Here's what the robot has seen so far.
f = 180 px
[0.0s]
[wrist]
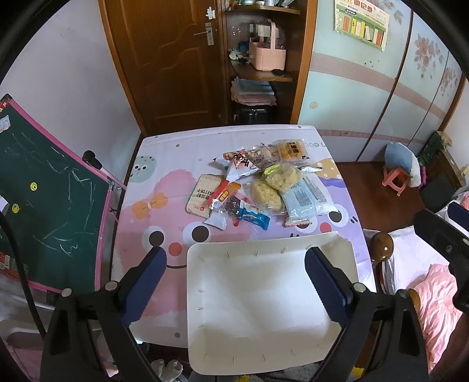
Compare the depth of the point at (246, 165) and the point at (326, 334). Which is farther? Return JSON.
{"estimate": "point at (246, 165)"}
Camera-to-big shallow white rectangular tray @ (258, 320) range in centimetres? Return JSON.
{"estimate_cm": 30.4}
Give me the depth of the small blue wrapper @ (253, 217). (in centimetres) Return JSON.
{"estimate_cm": 40.2}
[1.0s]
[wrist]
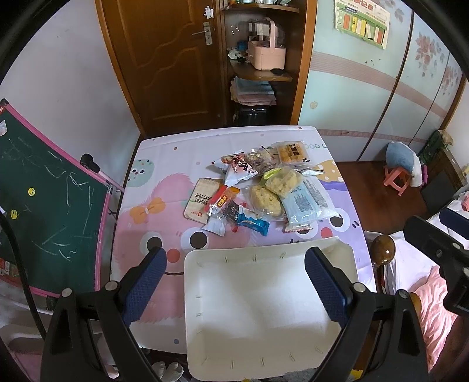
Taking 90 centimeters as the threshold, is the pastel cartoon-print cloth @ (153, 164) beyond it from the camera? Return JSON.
{"estimate": false}
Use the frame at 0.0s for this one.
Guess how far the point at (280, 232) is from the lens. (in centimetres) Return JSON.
{"estimate_cm": 40.5}
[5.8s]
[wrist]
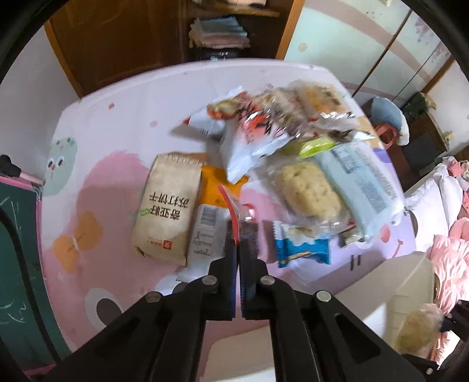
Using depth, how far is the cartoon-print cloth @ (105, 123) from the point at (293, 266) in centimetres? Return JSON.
{"estimate_cm": 34.3}
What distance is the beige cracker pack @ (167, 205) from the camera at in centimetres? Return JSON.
{"estimate_cm": 18.2}
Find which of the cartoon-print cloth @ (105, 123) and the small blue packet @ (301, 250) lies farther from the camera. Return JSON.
{"estimate": "cartoon-print cloth"}
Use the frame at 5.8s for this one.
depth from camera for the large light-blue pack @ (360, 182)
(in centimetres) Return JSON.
{"estimate_cm": 19.2}
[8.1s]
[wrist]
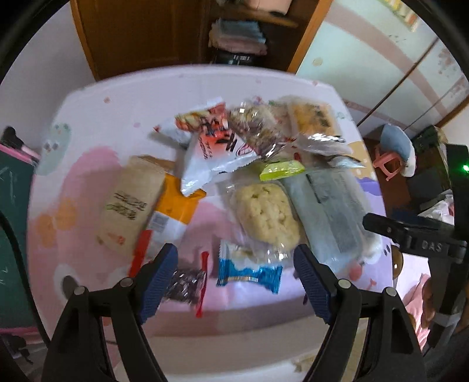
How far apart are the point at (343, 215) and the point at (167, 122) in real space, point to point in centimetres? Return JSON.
{"estimate_cm": 23.4}
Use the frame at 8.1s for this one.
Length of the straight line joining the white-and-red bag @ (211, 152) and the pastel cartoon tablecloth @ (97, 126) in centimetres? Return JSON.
{"estimate_cm": 22.3}
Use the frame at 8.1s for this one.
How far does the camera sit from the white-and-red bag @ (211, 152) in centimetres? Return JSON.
{"estimate_cm": 17.4}
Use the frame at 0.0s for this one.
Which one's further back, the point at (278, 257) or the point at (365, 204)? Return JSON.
{"estimate": "point at (365, 204)"}
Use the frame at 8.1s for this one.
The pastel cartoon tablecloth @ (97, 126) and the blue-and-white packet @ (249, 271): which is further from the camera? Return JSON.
{"estimate": "pastel cartoon tablecloth"}
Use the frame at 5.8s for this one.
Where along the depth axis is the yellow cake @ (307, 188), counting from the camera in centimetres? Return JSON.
{"estimate_cm": 18.5}
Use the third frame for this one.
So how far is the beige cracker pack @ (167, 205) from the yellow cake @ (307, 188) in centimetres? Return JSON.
{"estimate_cm": 15.2}
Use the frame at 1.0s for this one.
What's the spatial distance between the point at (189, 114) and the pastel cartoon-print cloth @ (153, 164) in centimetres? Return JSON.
{"estimate_cm": 116.1}
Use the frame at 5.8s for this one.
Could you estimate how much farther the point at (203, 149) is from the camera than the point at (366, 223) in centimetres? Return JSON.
{"estimate_cm": 5.7}
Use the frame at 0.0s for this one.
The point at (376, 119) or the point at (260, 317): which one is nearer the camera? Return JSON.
{"estimate": "point at (260, 317)"}
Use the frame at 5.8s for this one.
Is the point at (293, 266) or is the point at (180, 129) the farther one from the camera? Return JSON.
{"estimate": "point at (180, 129)"}
